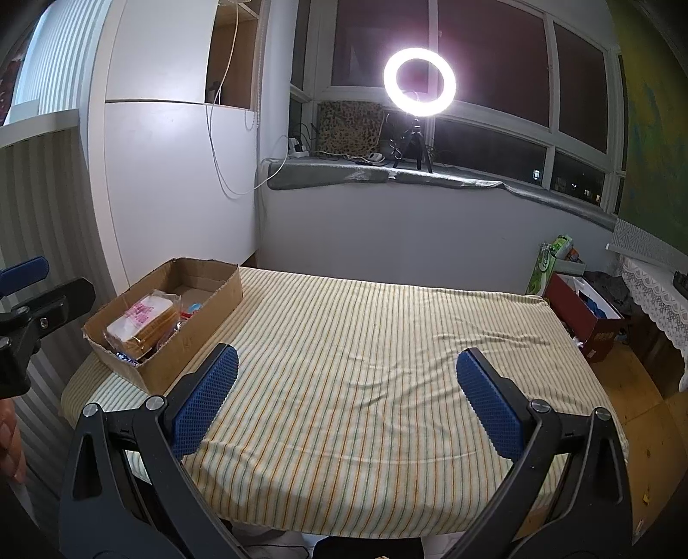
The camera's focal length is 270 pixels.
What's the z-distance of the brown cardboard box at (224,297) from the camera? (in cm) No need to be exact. Looks like 36 cm.
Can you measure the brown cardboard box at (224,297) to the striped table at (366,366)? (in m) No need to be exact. Straight line: 0.22 m.
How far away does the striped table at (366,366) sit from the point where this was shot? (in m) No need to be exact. 0.32 m or so.
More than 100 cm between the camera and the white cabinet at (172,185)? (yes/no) No
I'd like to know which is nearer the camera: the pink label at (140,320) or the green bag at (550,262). The pink label.
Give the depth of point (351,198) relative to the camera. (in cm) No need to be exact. Point (351,198) sits about 84 cm away.
